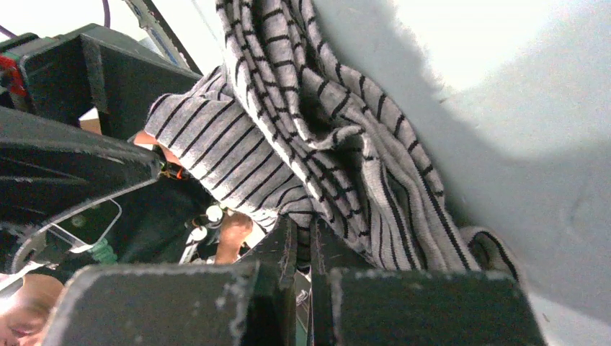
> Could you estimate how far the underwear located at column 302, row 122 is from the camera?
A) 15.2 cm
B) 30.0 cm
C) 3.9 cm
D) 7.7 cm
D) 7.7 cm
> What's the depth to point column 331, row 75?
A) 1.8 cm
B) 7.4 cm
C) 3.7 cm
B) 7.4 cm
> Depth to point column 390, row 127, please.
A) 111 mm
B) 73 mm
B) 73 mm
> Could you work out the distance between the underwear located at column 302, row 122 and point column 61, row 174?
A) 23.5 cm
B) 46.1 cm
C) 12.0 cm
C) 12.0 cm
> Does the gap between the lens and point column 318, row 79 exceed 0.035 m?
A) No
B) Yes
B) Yes
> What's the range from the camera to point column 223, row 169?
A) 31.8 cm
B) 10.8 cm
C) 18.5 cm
B) 10.8 cm
